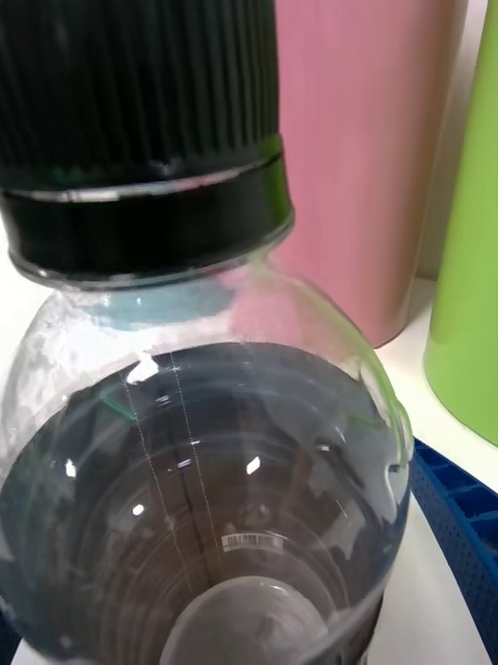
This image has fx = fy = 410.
Point (x=335, y=74) sits 18 centimetres from the camera.
Seen from the camera, point (x=417, y=584) lies at a depth of 16 centimetres.
In camera coordinates, point (x=403, y=402) has a depth of 24 centimetres.
In camera coordinates, point (x=427, y=437) has a depth of 22 centimetres.
Looking through the camera, point (x=429, y=616) is about 15 centimetres away.
By my estimate, point (x=387, y=328) is 28 centimetres from the camera.
Point (x=304, y=214) is at a depth of 22 centimetres.
